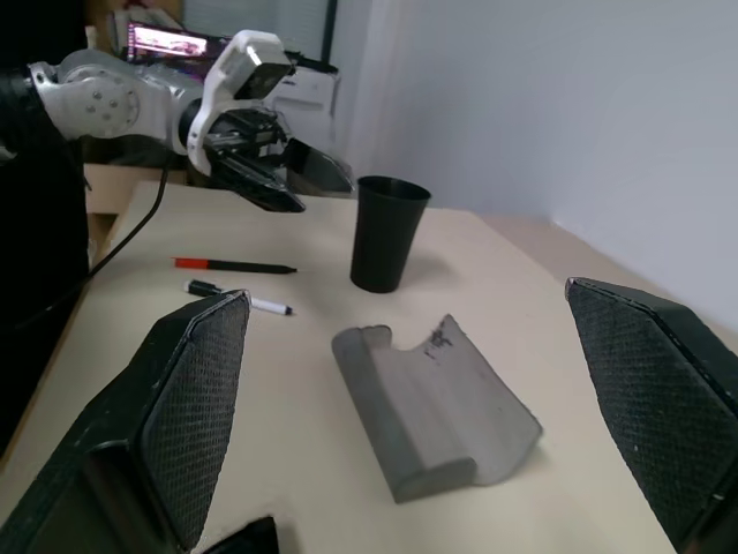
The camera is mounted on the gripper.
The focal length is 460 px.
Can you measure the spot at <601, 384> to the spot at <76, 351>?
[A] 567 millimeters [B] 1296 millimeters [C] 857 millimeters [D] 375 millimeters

D

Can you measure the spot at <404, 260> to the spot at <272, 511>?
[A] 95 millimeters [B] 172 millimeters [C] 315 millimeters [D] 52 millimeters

C

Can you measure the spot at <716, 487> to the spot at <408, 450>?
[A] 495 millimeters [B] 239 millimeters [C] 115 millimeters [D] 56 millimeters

B

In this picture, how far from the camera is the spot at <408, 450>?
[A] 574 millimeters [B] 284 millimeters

B

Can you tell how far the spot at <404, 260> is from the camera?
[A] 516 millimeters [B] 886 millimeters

A

